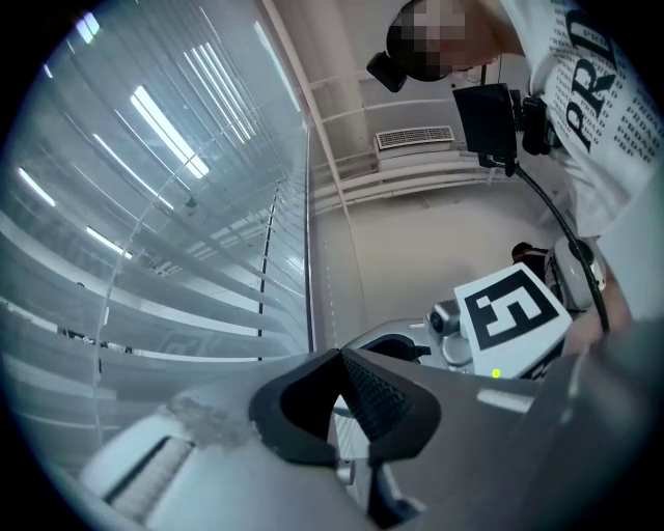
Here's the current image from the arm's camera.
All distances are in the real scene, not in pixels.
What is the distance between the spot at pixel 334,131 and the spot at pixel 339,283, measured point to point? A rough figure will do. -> 192 cm.
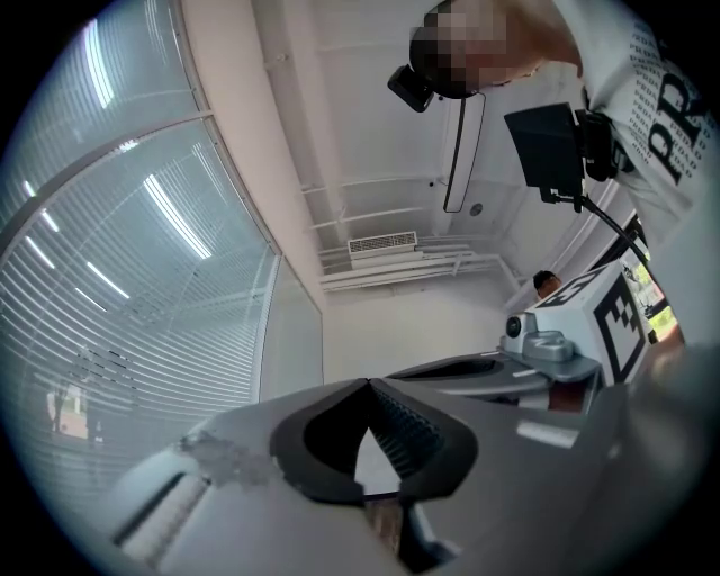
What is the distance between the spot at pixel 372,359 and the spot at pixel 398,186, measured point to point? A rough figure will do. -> 228 cm.
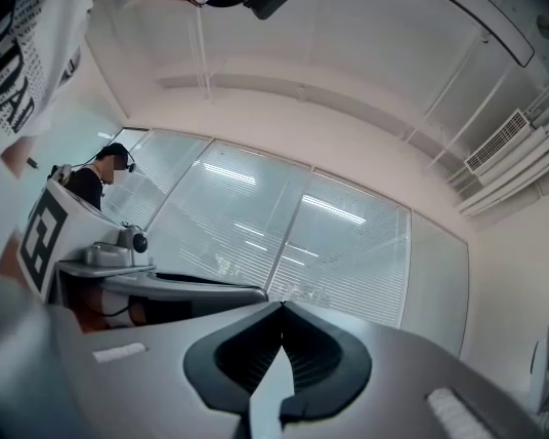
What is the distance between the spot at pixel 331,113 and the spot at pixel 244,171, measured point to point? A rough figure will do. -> 146 cm.
